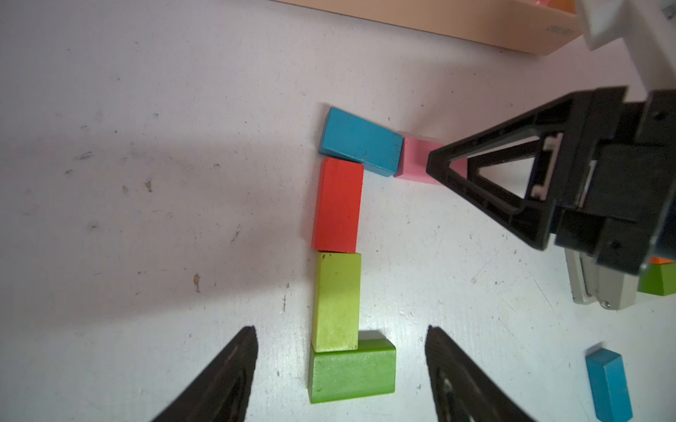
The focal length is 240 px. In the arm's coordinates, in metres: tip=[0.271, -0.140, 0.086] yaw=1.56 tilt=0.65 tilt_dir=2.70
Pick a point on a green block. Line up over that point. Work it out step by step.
Green block: at (351, 370)
Where the gripper would land: (307, 297)
Gap right in the picture ≈ 0.027 m
Gap up in the picture ≈ -0.044 m
Picture right, in the arm's axes = (cos(yaw), sin(yaw)) = (cos(1.56), sin(1.56)) = (0.011, 1.000)
Picture up, in the arm's axes = (-sin(yaw), cos(yaw)) = (-1.000, 0.011)
Move = gap right × picture right + gap up × picture up = 0.027 × (0.011, 1.000) + (-0.044) × (-1.000, 0.011) = (0.044, 0.027) m
New position = tip + move = (0.271, -0.140) + (0.044, 0.027) = (0.315, -0.113) m
Length of the move = √(0.044² + 0.027²) = 0.052 m
Already lined up (within 0.02 m)? 0.052 ≥ 0.02, so no
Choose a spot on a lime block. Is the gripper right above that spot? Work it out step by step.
Lime block: at (336, 301)
Where the gripper would land: (307, 297)
Gap right in the picture ≈ 0.017 m
Gap up in the picture ≈ -0.001 m
Picture right, in the arm's axes = (cos(yaw), sin(yaw)) = (cos(1.56), sin(1.56)) = (0.011, 1.000)
Picture up, in the arm's axes = (-sin(yaw), cos(yaw)) = (-1.000, 0.011)
Move = gap right × picture right + gap up × picture up = 0.017 × (0.011, 1.000) + (-0.001) × (-1.000, 0.011) = (0.001, 0.017) m
New position = tip + move = (0.271, -0.140) + (0.001, 0.017) = (0.272, -0.123) m
Length of the move = √(0.001² + 0.017²) = 0.017 m
Lined up (within 0.02 m)? 0.017 < 0.02, so yes
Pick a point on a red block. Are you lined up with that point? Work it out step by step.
Red block: at (336, 204)
Where the gripper would land: (307, 297)
Gap right in the picture ≈ 0.016 m
Gap up in the picture ≈ 0.059 m
Picture right, in the arm's axes = (cos(yaw), sin(yaw)) = (cos(1.56), sin(1.56)) = (0.011, 1.000)
Picture up, in the arm's axes = (-sin(yaw), cos(yaw)) = (-1.000, 0.011)
Move = gap right × picture right + gap up × picture up = 0.016 × (0.011, 1.000) + 0.059 × (-1.000, 0.011) = (-0.059, 0.017) m
New position = tip + move = (0.271, -0.140) + (-0.059, 0.017) = (0.212, -0.123) m
Length of the move = √((-0.059)² + 0.017²) = 0.061 m
Lined up (within 0.02 m)? 0.061 ≥ 0.02, so no
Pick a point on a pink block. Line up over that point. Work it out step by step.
Pink block: at (415, 160)
Where the gripper would land: (307, 297)
Gap right in the picture ≈ 0.078 m
Gap up in the picture ≈ 0.093 m
Picture right, in the arm's axes = (cos(yaw), sin(yaw)) = (cos(1.56), sin(1.56)) = (0.011, 1.000)
Picture up, in the arm's axes = (-sin(yaw), cos(yaw)) = (-1.000, 0.011)
Move = gap right × picture right + gap up × picture up = 0.078 × (0.011, 1.000) + 0.093 × (-1.000, 0.011) = (-0.092, 0.079) m
New position = tip + move = (0.271, -0.140) + (-0.092, 0.079) = (0.179, -0.061) m
Length of the move = √((-0.092)² + 0.079²) = 0.121 m
Already lined up (within 0.02 m)? 0.121 ≥ 0.02, so no
